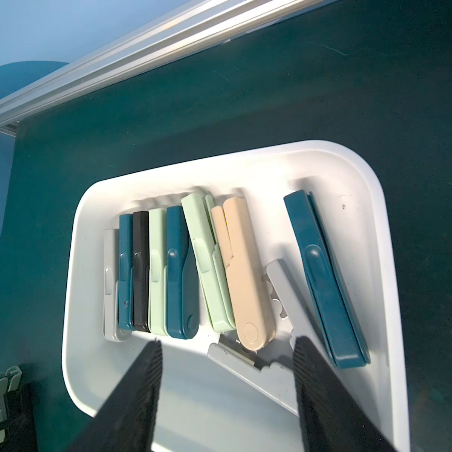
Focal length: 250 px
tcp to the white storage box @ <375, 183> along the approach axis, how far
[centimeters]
10 centimeters
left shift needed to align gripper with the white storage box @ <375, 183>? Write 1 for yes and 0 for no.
0
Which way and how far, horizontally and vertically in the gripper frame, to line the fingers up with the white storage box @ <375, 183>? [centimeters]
10 centimeters right; 3 centimeters up
